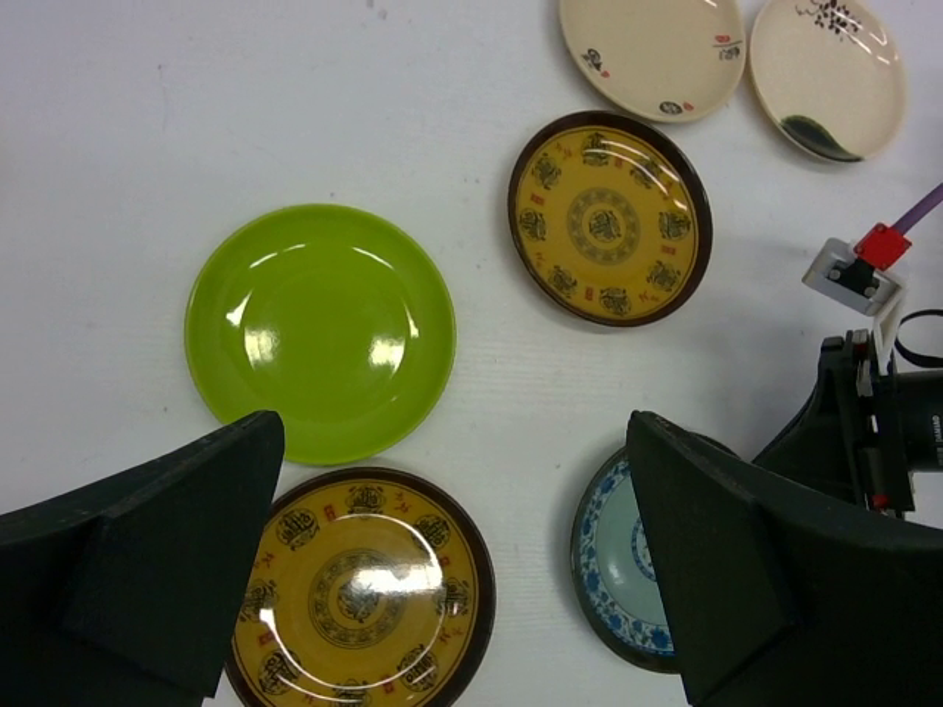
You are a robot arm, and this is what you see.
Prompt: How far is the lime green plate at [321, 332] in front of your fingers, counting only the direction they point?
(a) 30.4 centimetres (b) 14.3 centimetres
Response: b

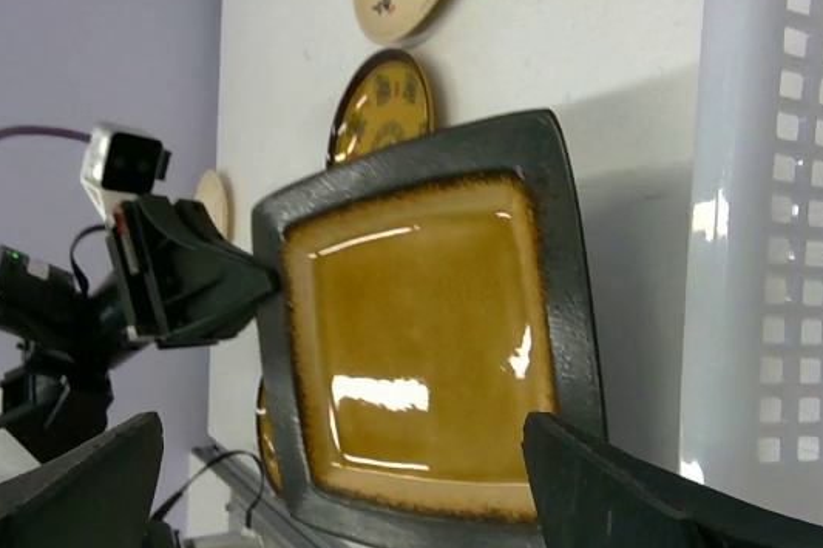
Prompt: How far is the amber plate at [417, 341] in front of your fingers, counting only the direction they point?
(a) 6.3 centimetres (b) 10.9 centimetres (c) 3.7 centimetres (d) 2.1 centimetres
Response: b

